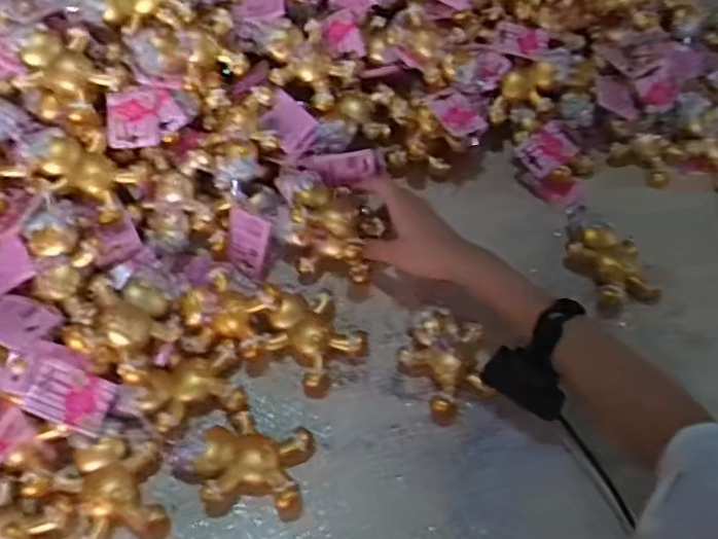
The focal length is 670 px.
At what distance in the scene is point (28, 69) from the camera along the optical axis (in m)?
0.63

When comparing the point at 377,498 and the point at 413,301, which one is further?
the point at 413,301

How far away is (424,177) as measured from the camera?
74.2 centimetres

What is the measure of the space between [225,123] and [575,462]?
452mm

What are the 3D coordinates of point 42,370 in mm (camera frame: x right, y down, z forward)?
(-249, 80, 528)

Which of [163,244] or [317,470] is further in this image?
[163,244]

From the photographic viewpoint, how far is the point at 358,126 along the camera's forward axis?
72.1cm

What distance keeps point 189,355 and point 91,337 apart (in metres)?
0.10

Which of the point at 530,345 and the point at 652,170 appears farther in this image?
the point at 652,170

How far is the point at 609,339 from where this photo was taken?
53.1cm

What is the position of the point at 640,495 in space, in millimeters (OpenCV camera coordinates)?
(226, 181, 537)

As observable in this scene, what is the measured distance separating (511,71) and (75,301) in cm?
50.3

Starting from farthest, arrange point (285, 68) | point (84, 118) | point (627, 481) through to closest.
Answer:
point (285, 68) > point (84, 118) > point (627, 481)

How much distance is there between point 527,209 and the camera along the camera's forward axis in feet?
2.39

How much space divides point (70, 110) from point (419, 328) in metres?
0.38

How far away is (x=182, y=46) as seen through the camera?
659 mm

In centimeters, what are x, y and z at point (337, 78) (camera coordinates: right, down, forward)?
(-2.3, -20.7, 72.8)

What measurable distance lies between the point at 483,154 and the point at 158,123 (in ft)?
1.17

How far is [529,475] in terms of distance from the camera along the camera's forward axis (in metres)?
0.57

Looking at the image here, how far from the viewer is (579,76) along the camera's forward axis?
0.75 metres

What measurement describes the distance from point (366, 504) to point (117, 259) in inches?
12.40

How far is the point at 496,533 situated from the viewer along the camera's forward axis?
0.56 meters

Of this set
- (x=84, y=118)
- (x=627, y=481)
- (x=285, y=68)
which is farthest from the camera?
(x=285, y=68)
